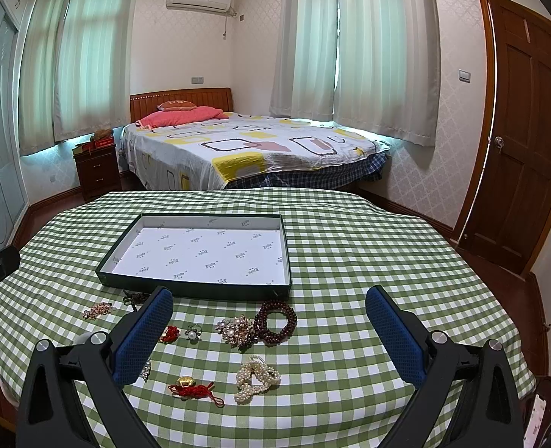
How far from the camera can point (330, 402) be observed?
0.201 m

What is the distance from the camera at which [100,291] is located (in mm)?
311

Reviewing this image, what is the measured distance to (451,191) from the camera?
53.63 inches

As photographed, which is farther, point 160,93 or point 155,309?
point 160,93

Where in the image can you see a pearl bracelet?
(256,382)

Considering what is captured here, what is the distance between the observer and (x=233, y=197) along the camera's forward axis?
69.3 centimetres

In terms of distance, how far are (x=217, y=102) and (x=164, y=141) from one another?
1922mm

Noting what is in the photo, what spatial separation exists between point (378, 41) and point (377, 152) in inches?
35.29

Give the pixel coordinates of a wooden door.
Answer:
[523,130]

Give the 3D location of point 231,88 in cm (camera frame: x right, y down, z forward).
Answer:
(-59.2, -184.8, 275.1)

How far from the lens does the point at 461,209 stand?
4.334 feet

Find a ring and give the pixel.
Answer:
(192, 334)

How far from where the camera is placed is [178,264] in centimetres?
39.4

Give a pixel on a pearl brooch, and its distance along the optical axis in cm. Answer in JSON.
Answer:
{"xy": [236, 329], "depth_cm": 27.9}

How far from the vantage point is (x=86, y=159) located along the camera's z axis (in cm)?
160.3

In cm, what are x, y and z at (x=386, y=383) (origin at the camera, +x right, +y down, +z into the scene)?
(13.9, 19.7, 21.4)

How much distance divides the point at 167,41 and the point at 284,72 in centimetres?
153.0

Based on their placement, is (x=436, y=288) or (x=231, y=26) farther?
(x=231, y=26)

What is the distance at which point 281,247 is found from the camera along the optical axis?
0.458 metres

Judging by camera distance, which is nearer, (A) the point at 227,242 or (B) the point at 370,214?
(A) the point at 227,242

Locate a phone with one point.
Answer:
(535, 426)

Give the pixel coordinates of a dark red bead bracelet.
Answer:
(275,322)

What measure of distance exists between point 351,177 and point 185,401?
4.682 ft
